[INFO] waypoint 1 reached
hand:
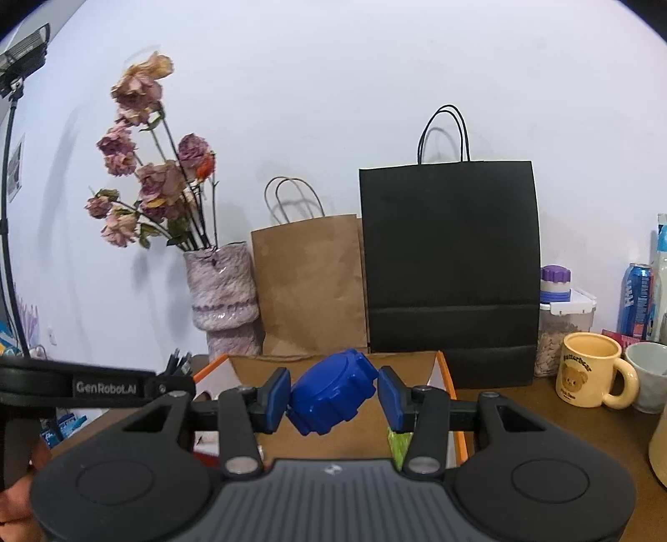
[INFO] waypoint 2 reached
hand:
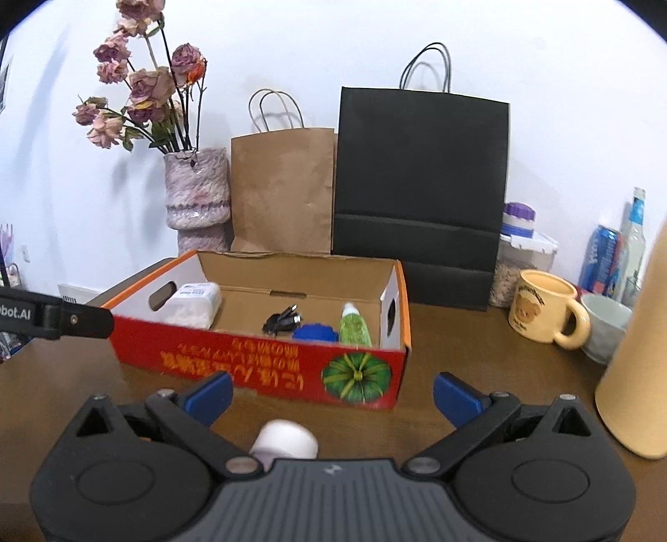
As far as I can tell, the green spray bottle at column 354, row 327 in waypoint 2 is 36 cm from the camera.
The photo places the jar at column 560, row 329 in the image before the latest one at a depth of 37 cm.
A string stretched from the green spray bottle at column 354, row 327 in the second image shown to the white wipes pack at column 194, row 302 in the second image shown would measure 20 cm.
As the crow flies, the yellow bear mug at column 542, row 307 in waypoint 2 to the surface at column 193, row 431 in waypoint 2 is 43 cm.
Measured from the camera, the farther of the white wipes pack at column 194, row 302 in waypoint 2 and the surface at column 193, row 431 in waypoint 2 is the white wipes pack at column 194, row 302 in waypoint 2.
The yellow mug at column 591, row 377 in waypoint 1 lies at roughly 29 cm from the camera.
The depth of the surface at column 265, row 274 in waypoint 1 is 56 cm.
